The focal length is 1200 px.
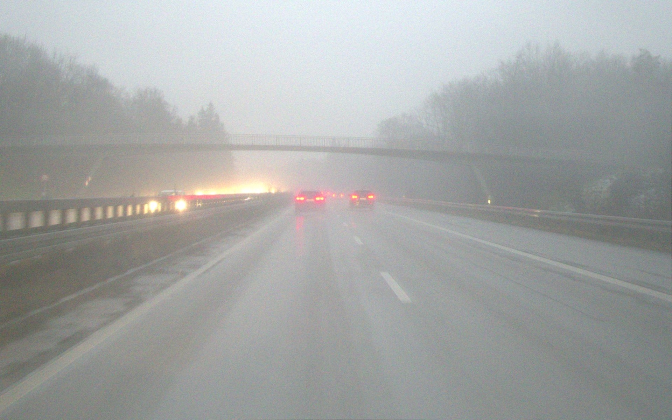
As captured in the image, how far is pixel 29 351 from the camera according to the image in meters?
11.5

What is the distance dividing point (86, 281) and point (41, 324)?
15.1ft

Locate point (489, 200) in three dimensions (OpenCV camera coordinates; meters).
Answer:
(8.72, -0.31, 67.16)

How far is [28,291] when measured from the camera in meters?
15.1

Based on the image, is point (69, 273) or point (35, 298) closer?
point (35, 298)

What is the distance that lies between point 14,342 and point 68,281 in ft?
17.7

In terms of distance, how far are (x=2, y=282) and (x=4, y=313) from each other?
3.41 m

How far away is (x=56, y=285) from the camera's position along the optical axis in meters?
16.1

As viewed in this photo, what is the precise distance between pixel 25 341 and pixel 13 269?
5.74 m

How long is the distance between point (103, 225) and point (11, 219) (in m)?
6.76

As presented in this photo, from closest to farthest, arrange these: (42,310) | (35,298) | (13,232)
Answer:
(42,310), (35,298), (13,232)

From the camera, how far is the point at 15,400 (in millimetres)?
8705

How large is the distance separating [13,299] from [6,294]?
0.45 m

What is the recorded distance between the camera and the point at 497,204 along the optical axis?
220 feet

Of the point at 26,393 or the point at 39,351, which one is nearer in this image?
the point at 26,393

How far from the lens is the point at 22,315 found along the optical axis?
13.0 metres

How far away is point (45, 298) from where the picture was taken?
14.8 metres

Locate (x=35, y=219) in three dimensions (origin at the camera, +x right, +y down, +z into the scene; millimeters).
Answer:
(-4621, 218, 18548)

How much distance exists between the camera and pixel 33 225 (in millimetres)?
18596

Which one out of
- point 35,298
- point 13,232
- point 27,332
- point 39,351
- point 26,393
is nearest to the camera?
point 26,393

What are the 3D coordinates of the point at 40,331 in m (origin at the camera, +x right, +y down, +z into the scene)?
(-3.13, 1.33, 12.80)

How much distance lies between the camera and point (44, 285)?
16171 millimetres

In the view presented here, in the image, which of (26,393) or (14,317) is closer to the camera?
(26,393)
